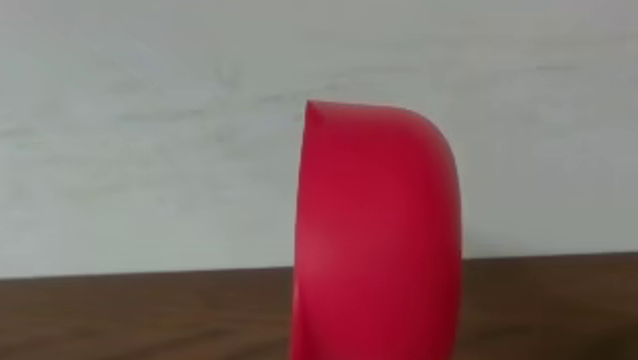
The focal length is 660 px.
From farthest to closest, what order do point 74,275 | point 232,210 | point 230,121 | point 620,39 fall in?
point 74,275, point 232,210, point 230,121, point 620,39

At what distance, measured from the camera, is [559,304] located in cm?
43.0

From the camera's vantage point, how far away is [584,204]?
442 mm

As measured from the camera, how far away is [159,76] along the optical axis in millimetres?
442

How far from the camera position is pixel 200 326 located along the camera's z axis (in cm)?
47.9

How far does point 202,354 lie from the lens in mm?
455

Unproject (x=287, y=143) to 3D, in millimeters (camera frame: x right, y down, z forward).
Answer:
(-22, -24, 454)

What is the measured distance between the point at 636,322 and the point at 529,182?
10.9 centimetres

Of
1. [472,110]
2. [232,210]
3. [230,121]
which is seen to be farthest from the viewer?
[232,210]

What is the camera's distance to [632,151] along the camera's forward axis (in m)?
0.416

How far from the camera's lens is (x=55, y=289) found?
0.551 meters

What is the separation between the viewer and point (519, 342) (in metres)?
0.411

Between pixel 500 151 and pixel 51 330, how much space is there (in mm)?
366

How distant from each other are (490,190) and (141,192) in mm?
255

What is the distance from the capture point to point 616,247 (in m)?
0.457

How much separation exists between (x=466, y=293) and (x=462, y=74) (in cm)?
15.0

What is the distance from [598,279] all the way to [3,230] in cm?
46.9

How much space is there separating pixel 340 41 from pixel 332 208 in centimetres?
32.4

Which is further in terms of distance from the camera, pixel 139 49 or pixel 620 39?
pixel 139 49

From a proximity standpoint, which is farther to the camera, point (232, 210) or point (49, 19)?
point (232, 210)

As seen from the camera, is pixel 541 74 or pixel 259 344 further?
pixel 259 344

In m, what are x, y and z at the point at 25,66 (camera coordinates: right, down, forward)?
(-0.204, -0.079, 0.456)

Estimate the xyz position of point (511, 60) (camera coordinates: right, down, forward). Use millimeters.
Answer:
(111, -69, 398)
